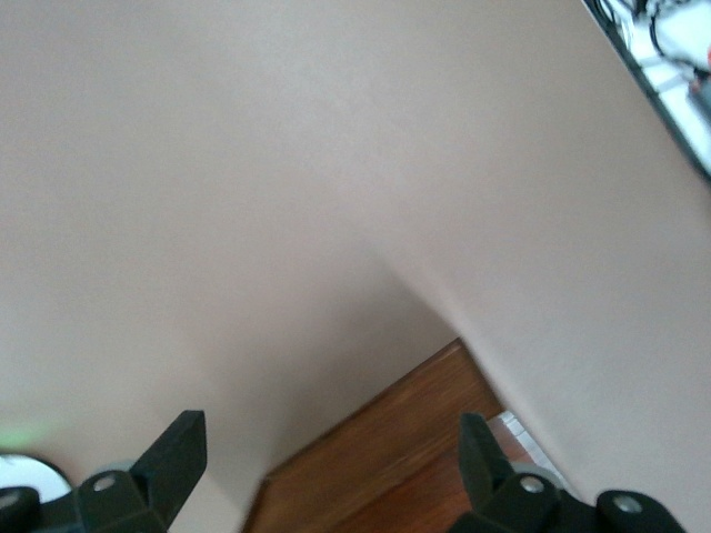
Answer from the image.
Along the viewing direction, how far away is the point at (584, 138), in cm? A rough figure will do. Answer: 53 cm
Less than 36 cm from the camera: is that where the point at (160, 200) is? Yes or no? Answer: no
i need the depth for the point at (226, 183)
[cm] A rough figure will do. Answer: 56 cm
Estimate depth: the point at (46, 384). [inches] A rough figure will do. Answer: 24 in
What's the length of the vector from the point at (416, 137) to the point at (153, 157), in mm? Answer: 340 mm
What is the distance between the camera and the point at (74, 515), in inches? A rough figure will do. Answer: 4 in
